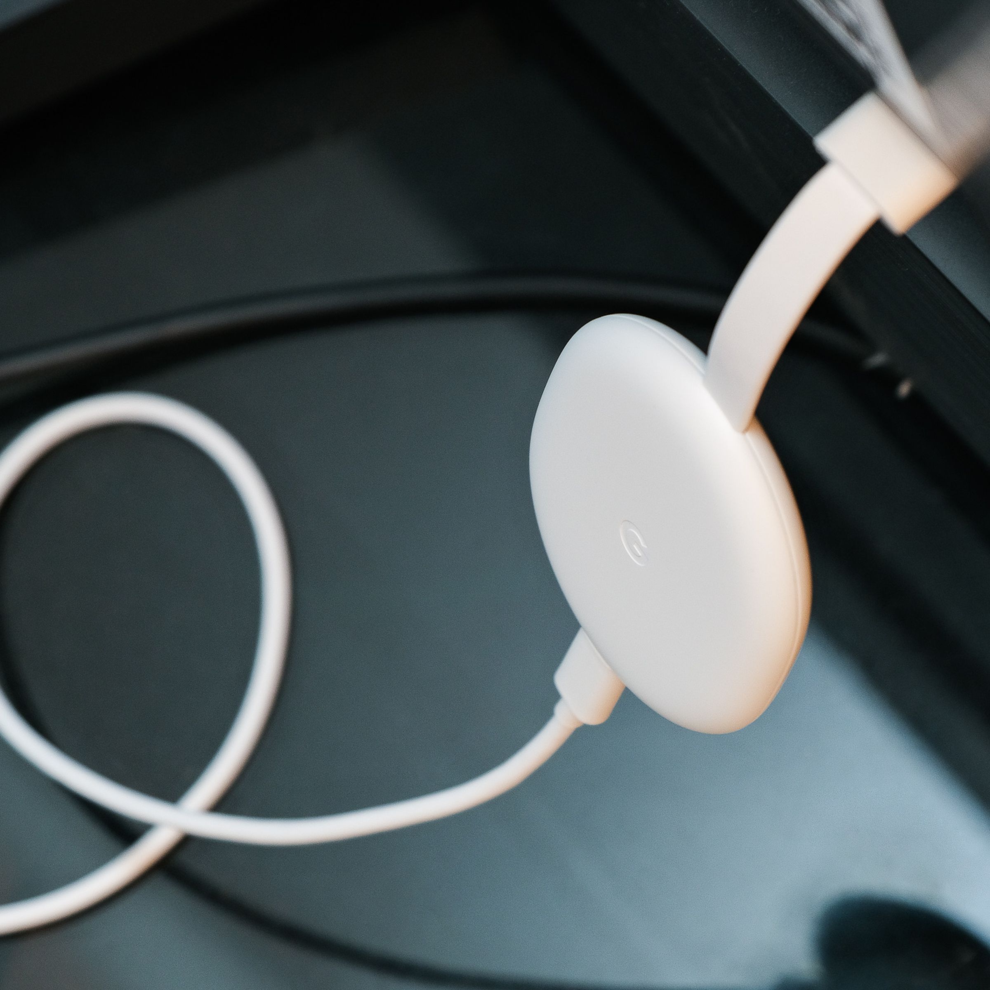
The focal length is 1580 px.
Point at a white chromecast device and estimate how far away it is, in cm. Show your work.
Location: (666, 527)
Edges: (592, 322), (741, 726)
Size in pixels = sqrt((741 - 592)^2 + (726 - 322)^2) = 431 px
Actual size: about 5.1 cm
Distance from the camera = focal length * actual size / size in pixels = 1580 * 5.1 / 431 = 18.7 cm
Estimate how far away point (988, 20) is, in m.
0.131
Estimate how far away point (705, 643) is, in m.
0.190
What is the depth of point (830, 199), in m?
0.151
